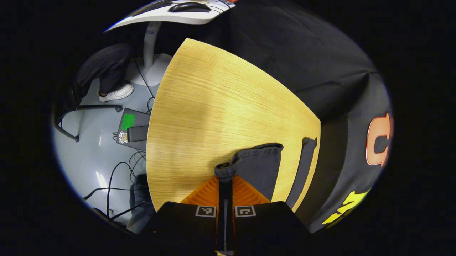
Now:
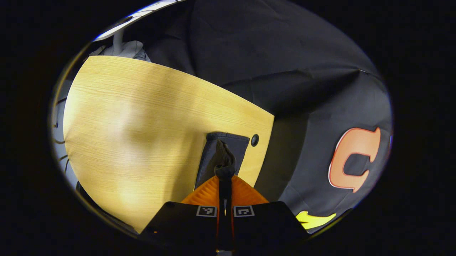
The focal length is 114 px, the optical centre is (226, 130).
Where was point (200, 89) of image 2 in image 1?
[297, 103]
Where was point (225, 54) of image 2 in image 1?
[273, 70]
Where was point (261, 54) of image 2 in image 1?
[305, 69]
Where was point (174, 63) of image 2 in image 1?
hidden
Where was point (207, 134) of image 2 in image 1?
[303, 139]
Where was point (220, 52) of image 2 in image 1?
[269, 68]
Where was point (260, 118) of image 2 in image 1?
[317, 124]
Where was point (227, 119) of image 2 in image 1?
[308, 126]
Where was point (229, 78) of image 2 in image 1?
hidden
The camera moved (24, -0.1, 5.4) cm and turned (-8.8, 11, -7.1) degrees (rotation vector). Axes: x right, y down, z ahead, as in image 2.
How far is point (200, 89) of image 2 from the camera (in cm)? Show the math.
In image 1: (297, 103)
Lens distortion: too large to triangulate
Depth ≈ 26.7 cm
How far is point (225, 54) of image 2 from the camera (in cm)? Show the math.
In image 1: (273, 70)
Lens distortion: too large to triangulate
Depth ≈ 48.5 cm
